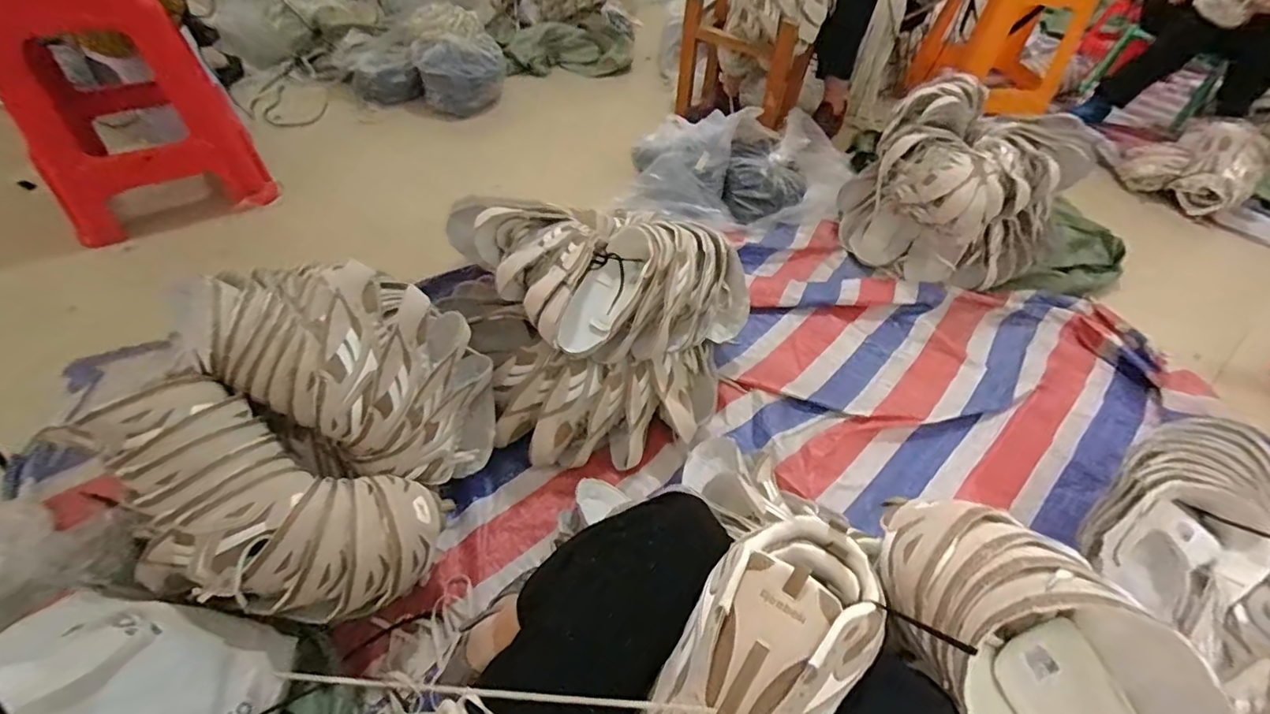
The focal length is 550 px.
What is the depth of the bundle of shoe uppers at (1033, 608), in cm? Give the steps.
Edges: (885, 509), (1231, 713)
Actual size: about 29.8 cm
Apparent size = sqrt((1231 - 885)^2 + (713 - 509)^2) = 402 px
Distance = focal length * actual size / apparent size = 550 * 29.8 / 402 = 40.8 cm
